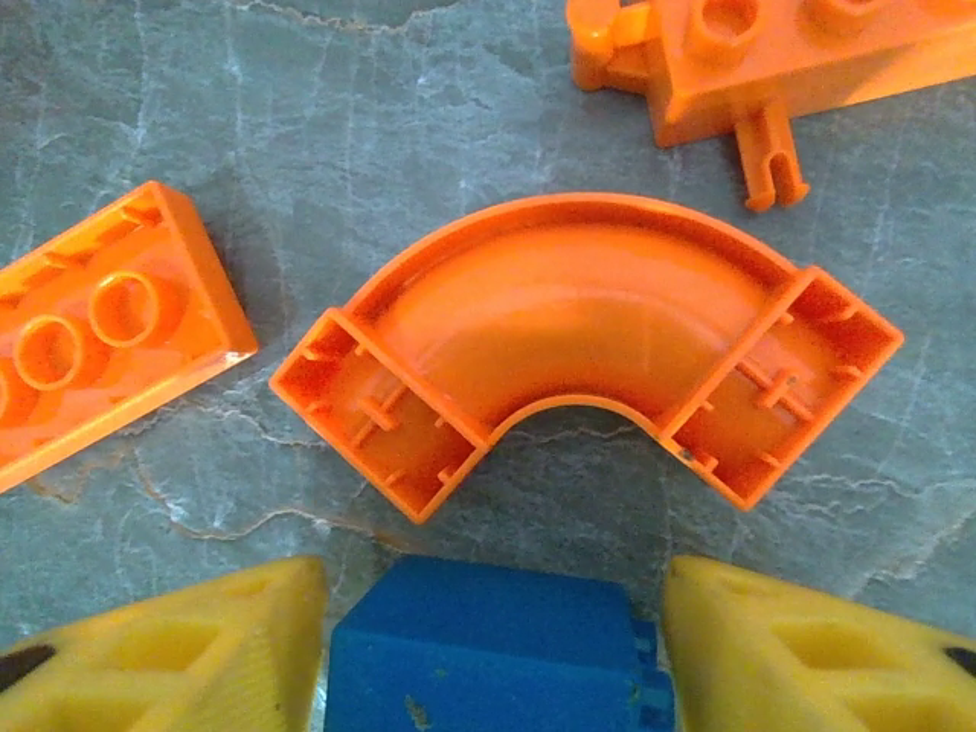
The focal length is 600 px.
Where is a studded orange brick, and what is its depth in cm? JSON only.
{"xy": [107, 343], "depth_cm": 10.6}
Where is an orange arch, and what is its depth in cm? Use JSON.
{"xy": [587, 327], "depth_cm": 8.9}
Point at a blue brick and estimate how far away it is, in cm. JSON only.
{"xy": [488, 632], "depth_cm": 7.7}
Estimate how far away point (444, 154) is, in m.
0.105
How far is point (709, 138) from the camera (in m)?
0.099
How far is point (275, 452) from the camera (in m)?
0.108
